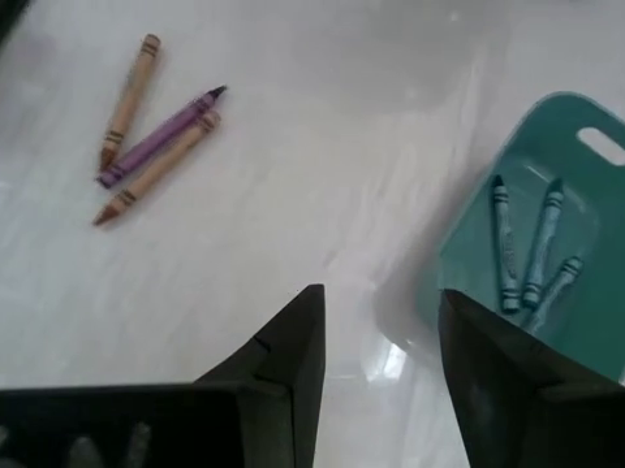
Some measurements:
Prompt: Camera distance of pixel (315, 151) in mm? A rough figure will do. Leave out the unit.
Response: 265

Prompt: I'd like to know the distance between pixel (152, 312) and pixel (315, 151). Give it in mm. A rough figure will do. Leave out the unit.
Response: 133

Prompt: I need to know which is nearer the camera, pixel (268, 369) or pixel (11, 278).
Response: pixel (268, 369)

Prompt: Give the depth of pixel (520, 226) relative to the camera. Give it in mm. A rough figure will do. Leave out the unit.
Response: 261

